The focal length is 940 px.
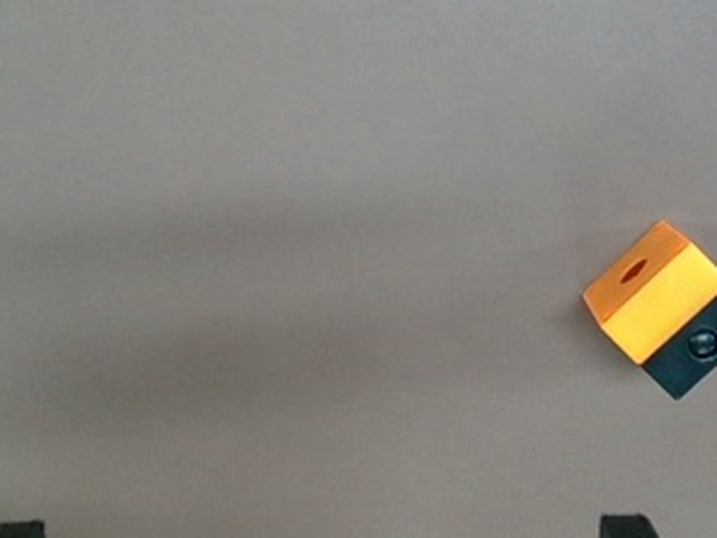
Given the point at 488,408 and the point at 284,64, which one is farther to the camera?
the point at 488,408

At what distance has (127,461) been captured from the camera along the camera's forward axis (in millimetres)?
667

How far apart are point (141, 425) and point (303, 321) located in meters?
0.137

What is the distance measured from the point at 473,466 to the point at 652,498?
4.85 inches

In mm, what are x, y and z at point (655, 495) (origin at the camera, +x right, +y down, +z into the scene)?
(201, 153, 642)

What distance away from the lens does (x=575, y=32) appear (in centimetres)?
57.4

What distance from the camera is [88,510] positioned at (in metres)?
0.679

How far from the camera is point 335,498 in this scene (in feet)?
2.171

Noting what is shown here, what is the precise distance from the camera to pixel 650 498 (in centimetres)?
64.3

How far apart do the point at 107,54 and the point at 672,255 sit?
0.373 m

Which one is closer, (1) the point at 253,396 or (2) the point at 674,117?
(2) the point at 674,117

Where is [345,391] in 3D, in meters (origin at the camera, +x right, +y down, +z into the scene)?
(-0.009, 0.081, 0.643)

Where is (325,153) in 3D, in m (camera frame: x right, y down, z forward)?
(-0.021, -0.075, 0.605)

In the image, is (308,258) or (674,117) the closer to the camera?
(674,117)

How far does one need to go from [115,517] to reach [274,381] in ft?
0.506

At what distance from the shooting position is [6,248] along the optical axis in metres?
0.638

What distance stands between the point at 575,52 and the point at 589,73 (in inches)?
0.65

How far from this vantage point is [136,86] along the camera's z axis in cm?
60.5

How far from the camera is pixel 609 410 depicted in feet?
2.069

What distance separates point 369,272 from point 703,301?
21.0 cm

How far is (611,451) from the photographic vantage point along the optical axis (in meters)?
0.637
